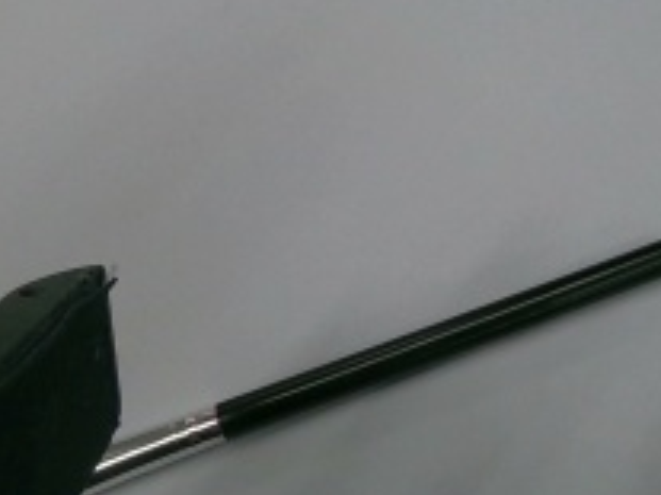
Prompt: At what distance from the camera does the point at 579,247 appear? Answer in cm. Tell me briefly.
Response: The point at 579,247 sits 14.7 cm from the camera.

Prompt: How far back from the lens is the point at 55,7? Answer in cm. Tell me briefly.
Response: From where the picture was taken, the point at 55,7 is about 19.1 cm away.

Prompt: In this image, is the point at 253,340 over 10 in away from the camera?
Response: nope

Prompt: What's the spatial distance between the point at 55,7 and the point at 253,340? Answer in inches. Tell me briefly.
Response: Between the point at 55,7 and the point at 253,340, the distance is 4.4 in.

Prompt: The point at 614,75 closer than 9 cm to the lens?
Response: nope

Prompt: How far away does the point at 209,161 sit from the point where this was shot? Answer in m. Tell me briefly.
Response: The point at 209,161 lies at roughly 0.166 m from the camera.

